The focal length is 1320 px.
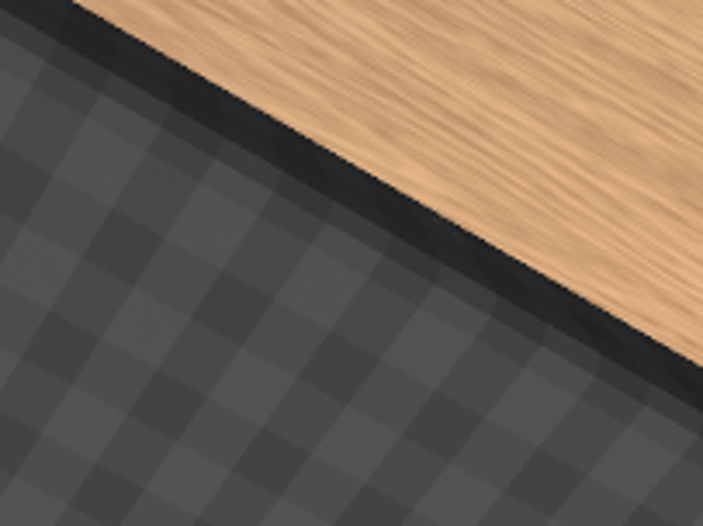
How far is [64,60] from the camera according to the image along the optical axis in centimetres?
13.2

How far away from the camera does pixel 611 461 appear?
15.4 centimetres

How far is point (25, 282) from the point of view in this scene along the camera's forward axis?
0.453ft

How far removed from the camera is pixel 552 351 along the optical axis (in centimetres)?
14.9
